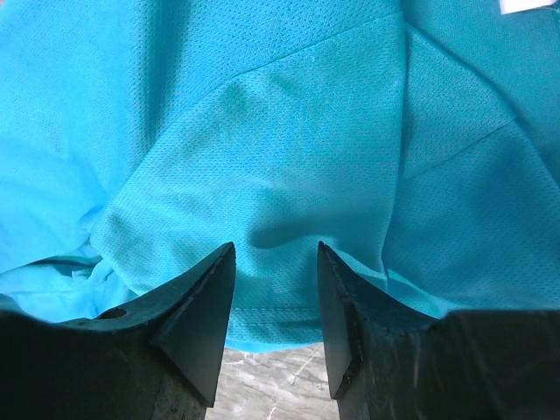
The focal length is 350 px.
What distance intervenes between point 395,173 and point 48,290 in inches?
10.84

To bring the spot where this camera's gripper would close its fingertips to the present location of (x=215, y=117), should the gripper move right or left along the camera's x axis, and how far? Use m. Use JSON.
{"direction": "left", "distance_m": 0.021}

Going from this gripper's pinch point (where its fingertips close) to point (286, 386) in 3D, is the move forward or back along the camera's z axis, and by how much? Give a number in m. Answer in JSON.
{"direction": "forward", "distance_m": 0.087}

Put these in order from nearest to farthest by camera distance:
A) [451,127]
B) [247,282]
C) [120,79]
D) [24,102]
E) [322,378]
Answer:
[451,127], [120,79], [247,282], [24,102], [322,378]

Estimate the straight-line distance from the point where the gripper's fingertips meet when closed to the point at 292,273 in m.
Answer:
0.01

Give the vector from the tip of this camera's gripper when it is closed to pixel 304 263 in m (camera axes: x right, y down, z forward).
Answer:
(0.013, 0.006, 0.001)

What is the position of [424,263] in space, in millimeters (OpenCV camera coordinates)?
(55, 22, 137)

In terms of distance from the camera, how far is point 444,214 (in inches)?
5.04

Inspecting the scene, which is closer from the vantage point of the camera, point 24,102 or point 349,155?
point 349,155

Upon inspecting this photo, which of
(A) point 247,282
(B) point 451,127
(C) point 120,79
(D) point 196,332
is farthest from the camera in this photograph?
(A) point 247,282

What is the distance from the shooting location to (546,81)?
0.10 meters

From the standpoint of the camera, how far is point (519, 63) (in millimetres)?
97

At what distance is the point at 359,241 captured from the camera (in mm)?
141

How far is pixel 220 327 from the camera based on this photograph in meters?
0.12

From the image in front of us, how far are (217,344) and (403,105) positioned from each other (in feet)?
0.33

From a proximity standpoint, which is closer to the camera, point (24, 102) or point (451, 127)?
point (451, 127)

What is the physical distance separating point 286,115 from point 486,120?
0.210ft

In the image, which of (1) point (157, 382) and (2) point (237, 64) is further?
(2) point (237, 64)

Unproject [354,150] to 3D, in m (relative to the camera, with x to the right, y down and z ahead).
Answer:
(0.024, -0.021, 0.122)

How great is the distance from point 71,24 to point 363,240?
153 mm

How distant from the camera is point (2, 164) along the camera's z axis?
0.692 feet

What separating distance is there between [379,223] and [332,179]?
26 mm

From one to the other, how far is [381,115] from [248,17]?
5.3cm

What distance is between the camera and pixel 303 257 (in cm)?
15.0

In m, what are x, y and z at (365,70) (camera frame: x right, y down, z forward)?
(0.025, -0.043, 0.108)

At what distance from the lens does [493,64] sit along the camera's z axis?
0.10m

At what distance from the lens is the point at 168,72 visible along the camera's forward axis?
12.6 centimetres
